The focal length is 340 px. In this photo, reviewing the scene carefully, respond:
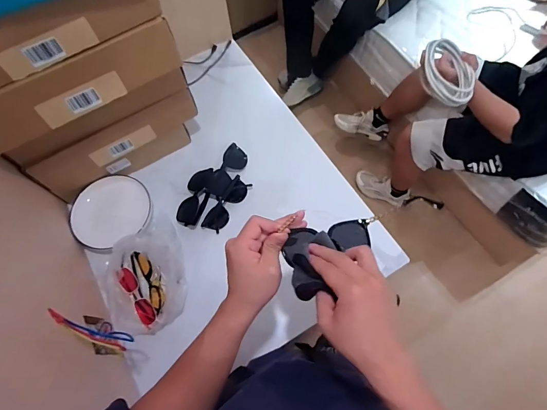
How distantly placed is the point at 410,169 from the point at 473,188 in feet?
0.920

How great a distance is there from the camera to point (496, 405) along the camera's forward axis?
1.393 metres

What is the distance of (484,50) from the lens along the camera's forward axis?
1419 mm

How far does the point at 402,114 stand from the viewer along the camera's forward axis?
1.558 meters

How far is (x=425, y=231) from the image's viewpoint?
5.455ft

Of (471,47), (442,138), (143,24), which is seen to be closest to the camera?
(143,24)

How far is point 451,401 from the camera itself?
1.420 meters

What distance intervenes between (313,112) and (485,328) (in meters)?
1.349

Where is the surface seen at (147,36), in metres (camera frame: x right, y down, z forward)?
(-0.207, -0.276, 0.562)

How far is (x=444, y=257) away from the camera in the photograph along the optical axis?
5.485 ft

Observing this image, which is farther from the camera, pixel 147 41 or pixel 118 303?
pixel 118 303

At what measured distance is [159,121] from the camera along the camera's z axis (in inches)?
29.25

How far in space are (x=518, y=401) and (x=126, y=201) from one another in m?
1.670

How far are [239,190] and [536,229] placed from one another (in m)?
1.158

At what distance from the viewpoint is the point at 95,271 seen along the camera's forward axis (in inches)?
28.79

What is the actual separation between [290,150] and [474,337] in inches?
49.23

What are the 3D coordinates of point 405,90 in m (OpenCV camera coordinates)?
(0.587, -0.510, 1.527)

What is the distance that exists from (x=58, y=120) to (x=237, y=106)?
1.384 ft

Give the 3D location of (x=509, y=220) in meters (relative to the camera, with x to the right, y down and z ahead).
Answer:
(0.940, 0.063, 1.369)

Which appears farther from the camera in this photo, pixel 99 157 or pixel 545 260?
pixel 545 260

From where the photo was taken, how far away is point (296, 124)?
85.4cm

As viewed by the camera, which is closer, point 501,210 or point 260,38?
point 501,210

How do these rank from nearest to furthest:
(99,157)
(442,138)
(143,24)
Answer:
(143,24) → (99,157) → (442,138)
